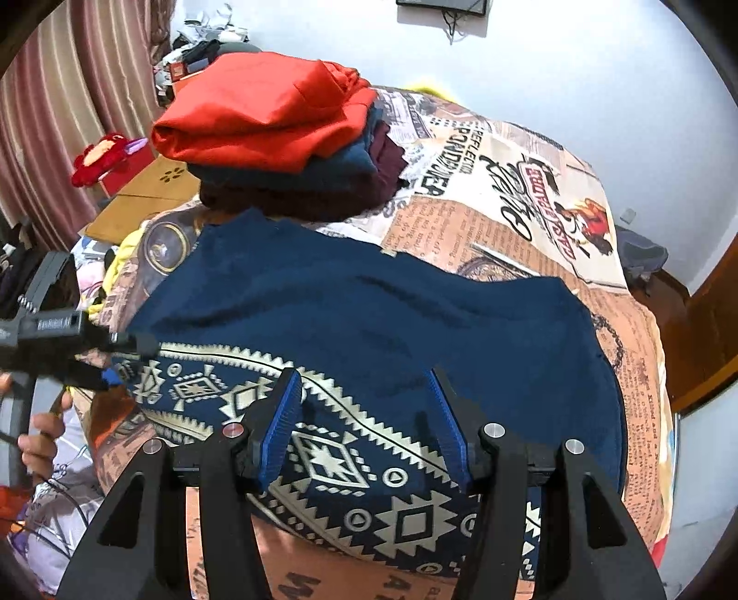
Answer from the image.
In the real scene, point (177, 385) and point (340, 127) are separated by two hundred sixty-seven millimetres, point to point.
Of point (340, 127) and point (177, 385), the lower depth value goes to point (177, 385).
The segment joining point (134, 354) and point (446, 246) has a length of three hundred twelve millimetres.
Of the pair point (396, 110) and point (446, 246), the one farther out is point (396, 110).
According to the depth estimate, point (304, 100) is two hundred nine millimetres from the camera.
